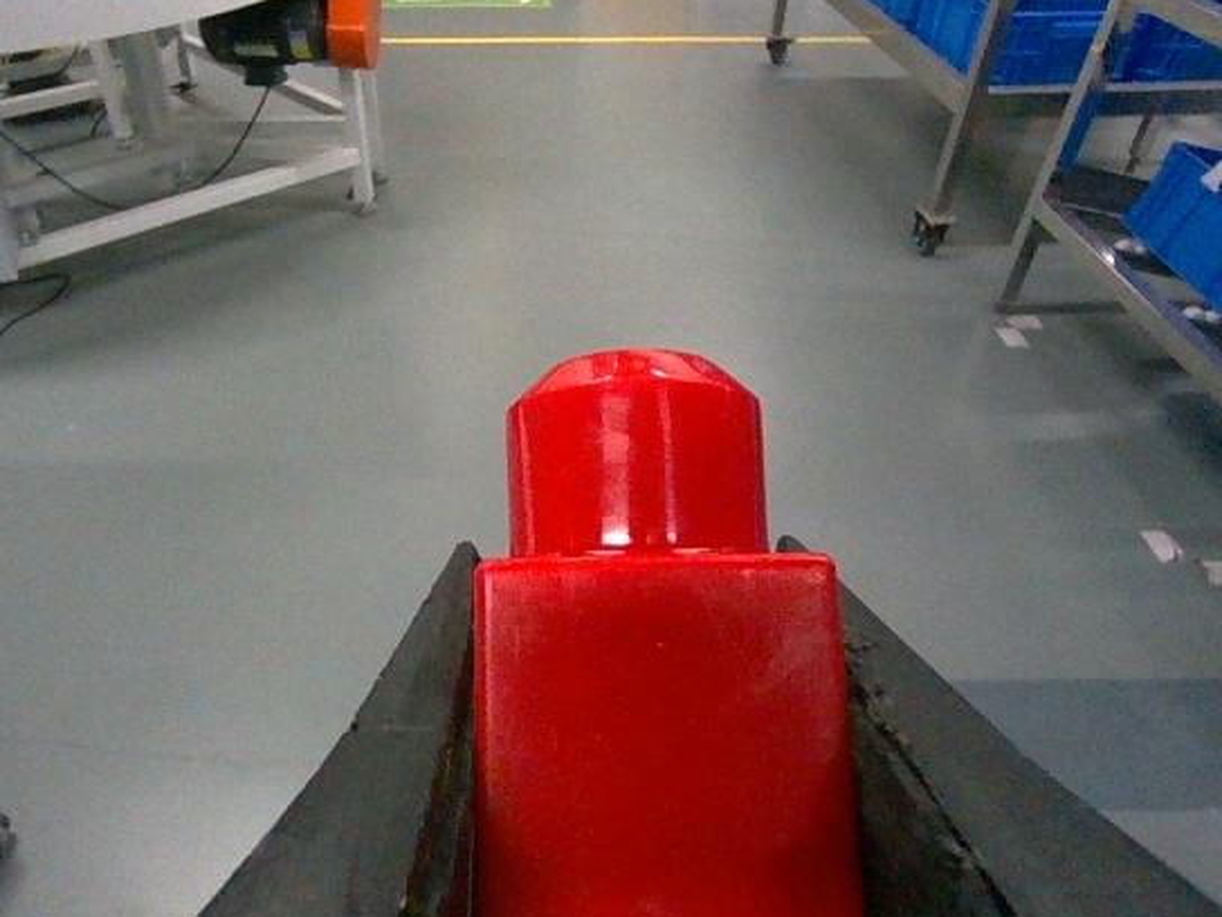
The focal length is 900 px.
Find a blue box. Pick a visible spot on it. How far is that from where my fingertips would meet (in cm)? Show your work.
Where the fingertips would meet: at (596, 653), depth ≈ 10.1 cm
Blue box: at (1173, 219), depth ≈ 162.5 cm
Ahead = object depth − fingertip depth = 162.5 − 10.1 = 152.4 cm
Right of the fingertips ≈ 118.9 cm
Down from the fingertips ≈ -44.5 cm
Straight-line distance = √(ahead² + right² + down²) = √(152.4² + 118.9² + (-44.5)²) = 198.4 cm
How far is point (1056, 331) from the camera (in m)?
1.945
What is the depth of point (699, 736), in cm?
7.3
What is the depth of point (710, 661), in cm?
7.4
